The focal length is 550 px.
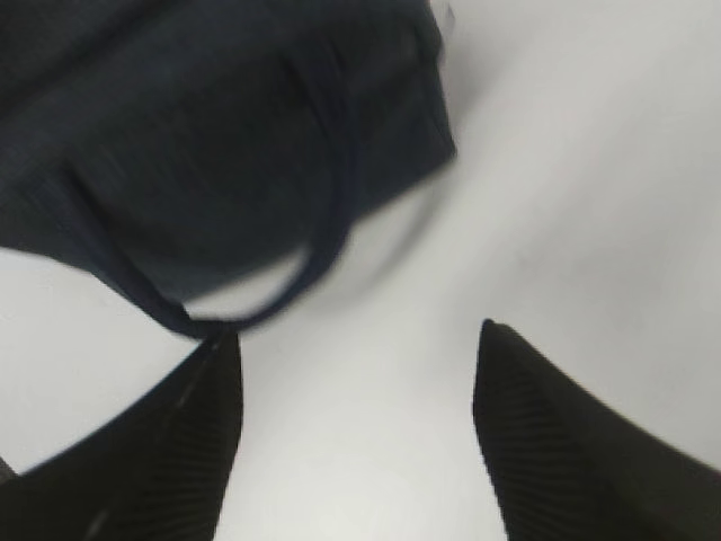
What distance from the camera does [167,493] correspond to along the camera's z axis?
0.077 meters

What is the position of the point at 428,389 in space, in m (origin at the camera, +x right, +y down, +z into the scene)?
(0.040, 0.085, 0.337)

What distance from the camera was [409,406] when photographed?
1.103 feet

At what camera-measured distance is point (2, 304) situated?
1.277 ft

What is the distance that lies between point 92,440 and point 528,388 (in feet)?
0.218

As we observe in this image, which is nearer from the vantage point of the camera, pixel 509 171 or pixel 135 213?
pixel 135 213

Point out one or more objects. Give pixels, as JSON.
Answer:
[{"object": "handle", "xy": [326, 242]}]

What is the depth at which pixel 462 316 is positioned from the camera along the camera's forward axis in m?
0.344

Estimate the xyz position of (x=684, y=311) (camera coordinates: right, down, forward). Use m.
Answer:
(0.186, 0.036, 0.324)

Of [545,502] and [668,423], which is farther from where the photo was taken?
[668,423]

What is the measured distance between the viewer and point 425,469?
326 mm

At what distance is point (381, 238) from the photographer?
1.202 ft

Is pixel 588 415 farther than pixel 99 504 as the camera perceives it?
Yes

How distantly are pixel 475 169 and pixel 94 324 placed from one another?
0.276 meters

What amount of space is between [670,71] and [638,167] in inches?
2.83

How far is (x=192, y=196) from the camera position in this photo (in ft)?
0.753

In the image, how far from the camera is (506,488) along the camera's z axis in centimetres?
10.3

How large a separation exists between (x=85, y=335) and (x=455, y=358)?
245 mm
